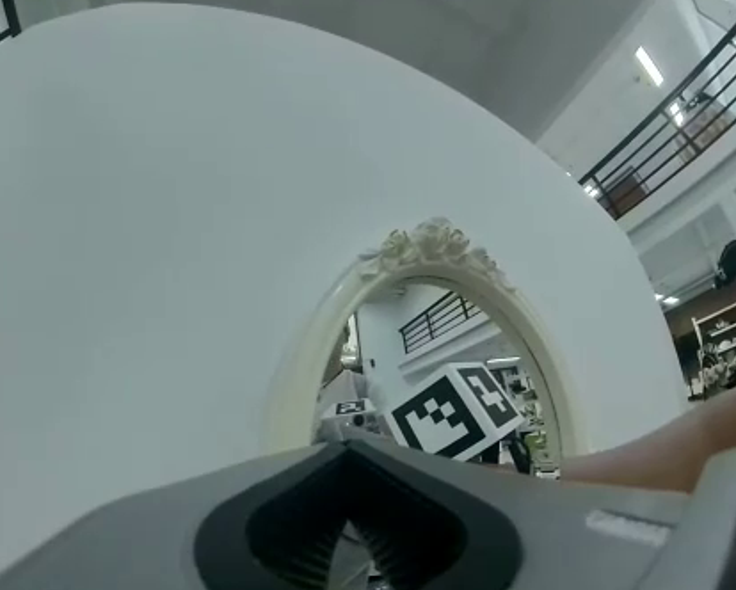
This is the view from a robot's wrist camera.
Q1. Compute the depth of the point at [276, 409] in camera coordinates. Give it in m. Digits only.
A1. 0.253

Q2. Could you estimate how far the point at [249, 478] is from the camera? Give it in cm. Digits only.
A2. 6.8

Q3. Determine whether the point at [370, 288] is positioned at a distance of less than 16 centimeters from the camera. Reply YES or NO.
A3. NO.

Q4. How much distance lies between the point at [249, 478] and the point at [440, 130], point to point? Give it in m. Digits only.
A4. 0.907

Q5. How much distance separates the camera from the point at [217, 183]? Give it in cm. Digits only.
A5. 36.0

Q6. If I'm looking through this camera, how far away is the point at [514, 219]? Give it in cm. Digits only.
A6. 63.5

